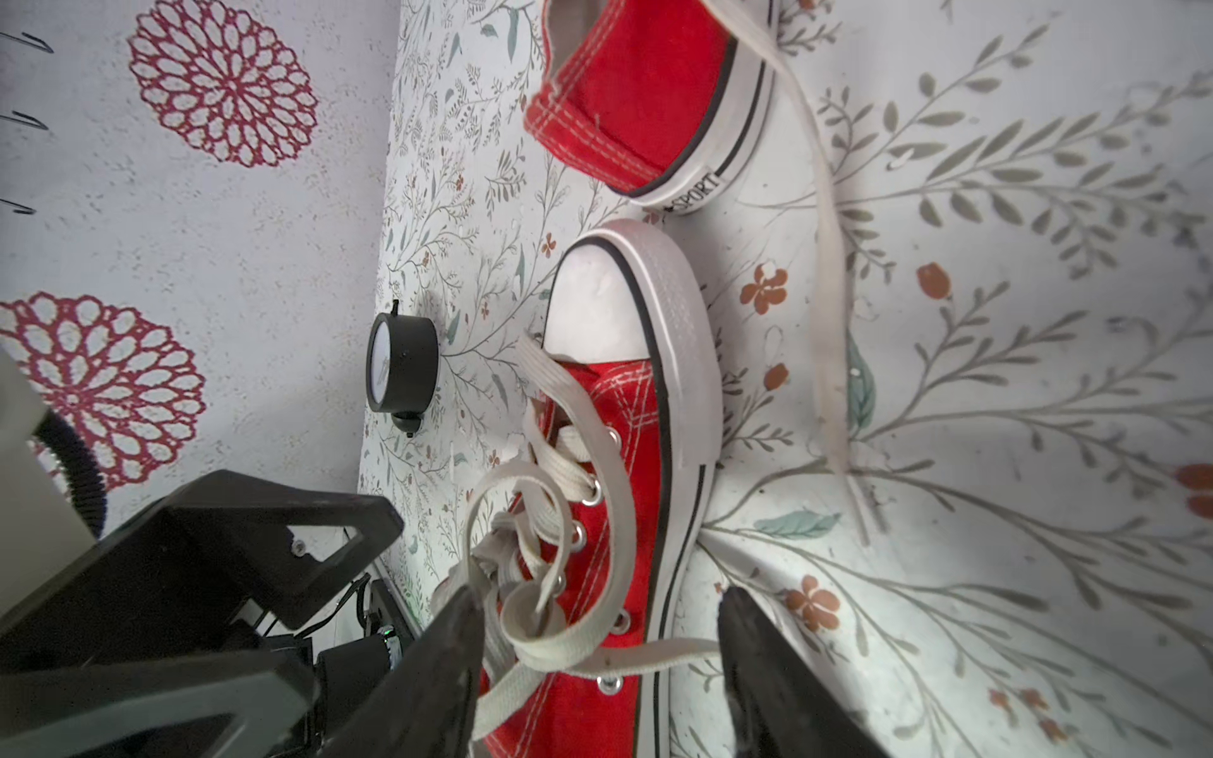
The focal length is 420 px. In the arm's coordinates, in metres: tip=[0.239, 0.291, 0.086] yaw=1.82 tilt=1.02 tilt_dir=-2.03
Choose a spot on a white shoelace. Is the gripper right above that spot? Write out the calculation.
White shoelace: at (831, 288)
Going straight down, the gripper lands at: (775, 555)
Error right in the image ≈ 0.022 m
Error up in the image ≈ 0.080 m
Image right, in the arm's axes = (cos(yaw), sin(yaw)) = (cos(1.82), sin(1.82)) = (-0.247, 0.969)
Image up, in the arm's axes = (-sin(yaw), cos(yaw)) = (-0.969, -0.247)
Move = error right × image right + error up × image up = 0.022 × (-0.247, 0.969) + 0.080 × (-0.969, -0.247) = (-0.083, 0.002) m
New position = tip + move = (0.239, 0.291) + (-0.083, 0.002) = (0.156, 0.293) m
Length of the move = √((-0.083)² + 0.002²) = 0.083 m
Lined up (within 0.02 m)? 0.083 ≥ 0.02, so no
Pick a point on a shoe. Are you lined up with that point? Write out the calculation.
Shoe: at (646, 108)
Going straight down, the gripper lands at: (775, 555)
Error right in the image ≈ -0.009 m
Error up in the image ≈ 0.131 m
Image right, in the arm's axes = (cos(yaw), sin(yaw)) = (cos(1.82), sin(1.82)) = (-0.247, 0.969)
Image up, in the arm's axes = (-sin(yaw), cos(yaw)) = (-0.969, -0.247)
Move = error right × image right + error up × image up = -0.009 × (-0.247, 0.969) + 0.131 × (-0.969, -0.247) = (-0.125, -0.041) m
New position = tip + move = (0.239, 0.291) + (-0.125, -0.041) = (0.114, 0.250) m
Length of the move = √((-0.125)² + (-0.041)²) = 0.132 m
Lined up (within 0.02 m)? 0.132 ≥ 0.02, so no
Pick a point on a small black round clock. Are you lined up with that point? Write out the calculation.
Small black round clock: at (402, 345)
Going straight down, the gripper lands at: (775, 555)
Error right in the image ≈ -0.308 m
Error up in the image ≈ 0.102 m
Image right, in the arm's axes = (cos(yaw), sin(yaw)) = (cos(1.82), sin(1.82)) = (-0.247, 0.969)
Image up, in the arm's axes = (-sin(yaw), cos(yaw)) = (-0.969, -0.247)
Move = error right × image right + error up × image up = -0.308 × (-0.247, 0.969) + 0.102 × (-0.969, -0.247) = (-0.023, -0.324) m
New position = tip + move = (0.239, 0.291) + (-0.023, -0.324) = (0.216, -0.033) m
Length of the move = √((-0.023)² + (-0.324)²) = 0.325 m
Lined up (within 0.02 m)? 0.325 ≥ 0.02, so no
